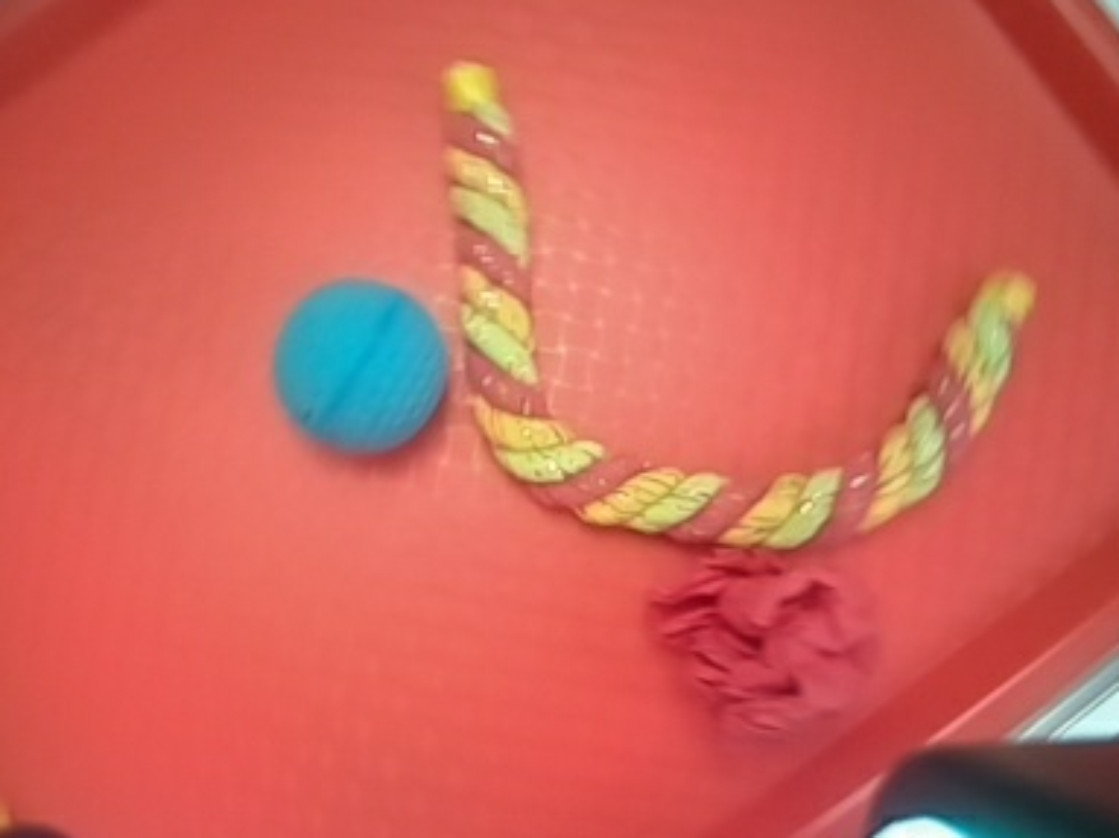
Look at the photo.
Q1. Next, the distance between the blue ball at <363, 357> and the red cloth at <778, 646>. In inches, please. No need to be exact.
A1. approx. 4 inches

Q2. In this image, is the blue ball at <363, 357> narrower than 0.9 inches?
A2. no

